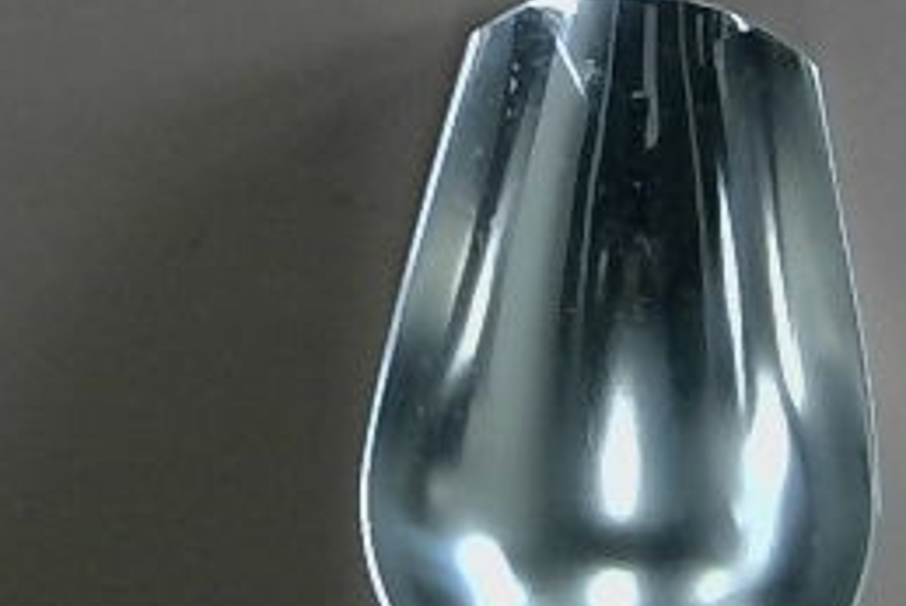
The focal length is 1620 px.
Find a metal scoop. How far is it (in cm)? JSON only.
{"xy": [617, 450], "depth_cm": 31.3}
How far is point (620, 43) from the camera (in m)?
0.33
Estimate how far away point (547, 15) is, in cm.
33.4
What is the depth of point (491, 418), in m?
0.32
